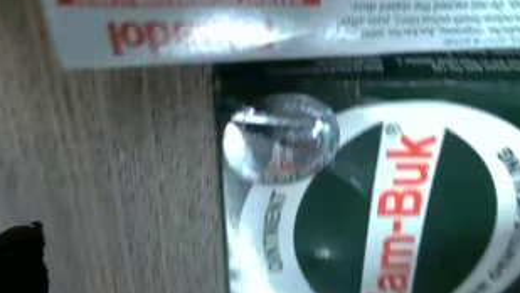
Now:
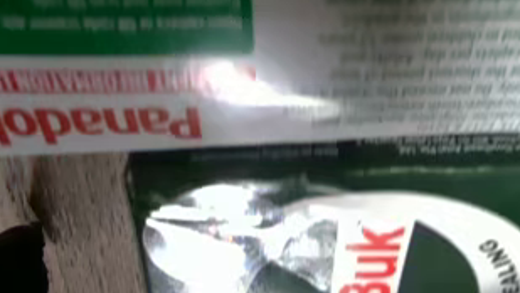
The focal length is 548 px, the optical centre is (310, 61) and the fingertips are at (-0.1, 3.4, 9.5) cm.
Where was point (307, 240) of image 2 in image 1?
[355, 146]
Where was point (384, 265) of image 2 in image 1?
[418, 172]
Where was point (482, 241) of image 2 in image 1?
[500, 149]
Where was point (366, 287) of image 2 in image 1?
[401, 193]
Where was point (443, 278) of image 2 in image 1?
[466, 186]
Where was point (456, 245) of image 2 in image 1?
[479, 153]
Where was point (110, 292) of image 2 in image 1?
[165, 228]
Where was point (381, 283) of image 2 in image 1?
[414, 190]
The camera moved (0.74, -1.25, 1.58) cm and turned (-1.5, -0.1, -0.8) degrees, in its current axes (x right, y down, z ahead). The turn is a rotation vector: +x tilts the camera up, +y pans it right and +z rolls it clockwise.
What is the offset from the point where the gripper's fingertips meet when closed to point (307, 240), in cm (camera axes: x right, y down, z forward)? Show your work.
Same point in image 1: (355, 146)
Lens distortion: small
Without the rotation = (355, 146) rotated by (1.5, 0.1, 0.8) degrees = (355, 132)
Parallax in y = 132 - 240 = -108 px
Pixels from centre = 132 - 61 = 71 px
Depth = (focal length × move down - pixels from centre × move ahead) / parallax = (548 × (-1.25) - 71 × 1.58) / (-108) = (-685 - 112.18) / (-108) = -797.18 / (-108) = 7.4 cm
Right of the camera = (x - centre x) × depth / focal length = (307 - 310) × 7.4 / 548 = 0.0 cm
Down from the camera = (y - centre y) × depth / focal length = (240 - 61) × 7.4 / 548 = 2.4 cm
Offset = (right, down, depth) - fingertips = (0.0, 2.4, 7.4) - (-0.1, 3.4, 9.5) = (0.1, -1.0, -2.1) cm
Between the fingers? no
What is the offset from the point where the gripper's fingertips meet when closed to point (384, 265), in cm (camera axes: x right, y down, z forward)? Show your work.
Same point in image 1: (418, 172)
Lens distortion: small
Without the rotation = (418, 172) rotated by (1.5, 0.1, 0.8) degrees = (417, 159)
Parallax in y = 159 - 265 = -106 px
Pixels from centre = 159 - 61 = 98 px
Depth = (focal length × move down - pixels from centre × move ahead) / parallax = (548 × (-1.25) - 98 × 1.58) / (-106) = (-685 - 154.84) / (-106) = -839.84 / (-106) = 7.9 cm
Right of the camera = (x - centre x) × depth / focal length = (384 - 310) × 7.9 / 548 = 1.1 cm
Down from the camera = (y - centre y) × depth / focal length = (265 - 61) × 7.9 / 548 = 2.9 cm
Offset = (right, down, depth) - fingertips = (1.1, 2.9, 7.9) - (-0.1, 3.4, 9.5) = (1.2, -0.5, -1.6) cm
Between the fingers? maybe
